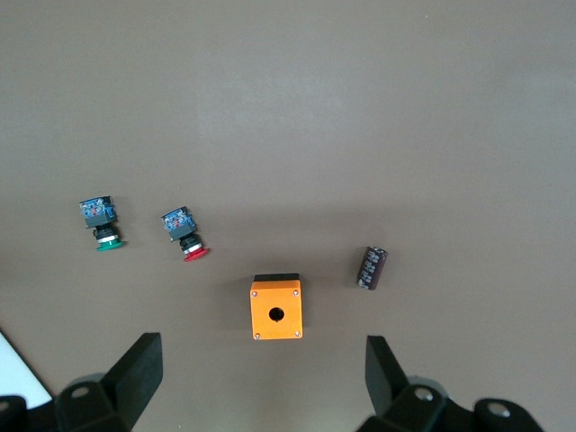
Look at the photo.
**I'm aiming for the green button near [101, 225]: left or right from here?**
left

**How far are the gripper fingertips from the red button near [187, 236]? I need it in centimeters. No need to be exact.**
~38 centimeters

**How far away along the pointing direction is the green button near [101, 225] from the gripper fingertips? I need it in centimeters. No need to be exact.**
~35 centimeters

